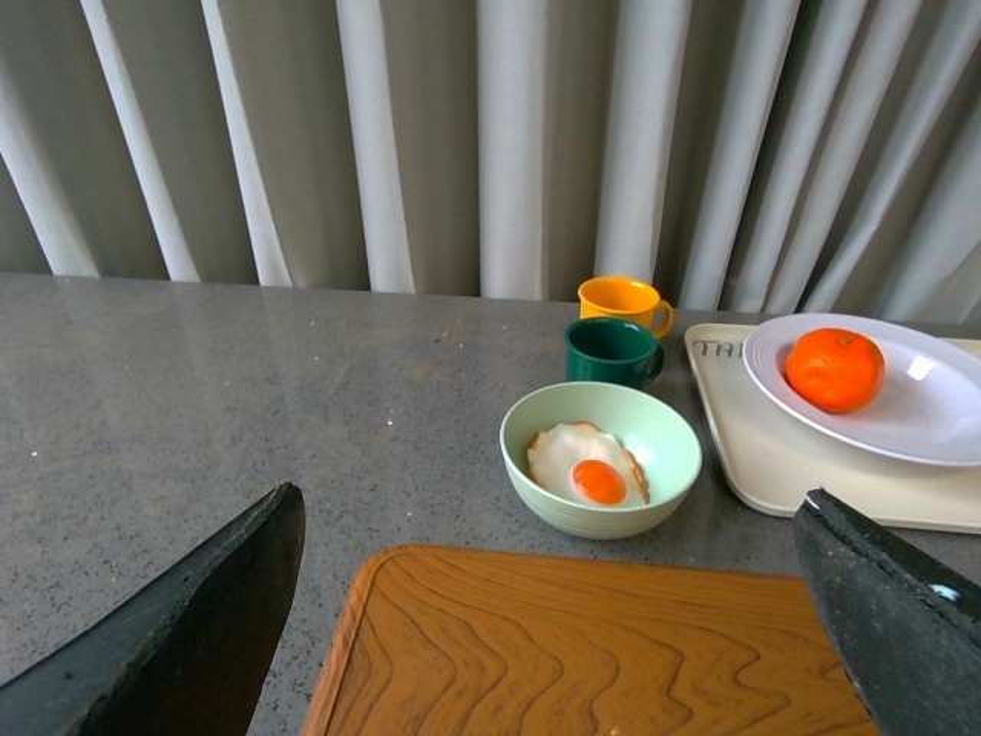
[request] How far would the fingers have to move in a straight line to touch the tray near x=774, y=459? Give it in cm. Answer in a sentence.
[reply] The Euclidean distance from the gripper fingertips to the tray near x=774, y=459 is 42.8 cm.
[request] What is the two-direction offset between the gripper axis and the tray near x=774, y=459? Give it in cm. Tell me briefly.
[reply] Move 21.2 cm right and 22.2 cm down.
